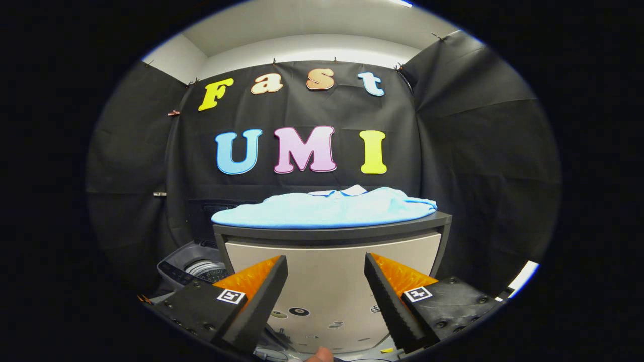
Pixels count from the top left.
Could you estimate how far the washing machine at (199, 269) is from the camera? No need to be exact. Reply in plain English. Roughly 44 cm.
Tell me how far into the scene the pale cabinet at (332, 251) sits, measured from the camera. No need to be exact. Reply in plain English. Somewhere near 23 cm.
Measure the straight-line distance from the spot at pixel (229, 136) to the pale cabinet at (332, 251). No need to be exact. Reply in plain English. Somewhere around 102 cm.
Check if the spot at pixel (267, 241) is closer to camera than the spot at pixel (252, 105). Yes
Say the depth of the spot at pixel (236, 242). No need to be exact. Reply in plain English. Approximately 22 cm.
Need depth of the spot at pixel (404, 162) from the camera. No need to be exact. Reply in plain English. That's 94 cm.
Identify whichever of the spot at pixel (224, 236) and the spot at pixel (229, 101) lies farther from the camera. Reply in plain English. The spot at pixel (229, 101) is the more distant one.
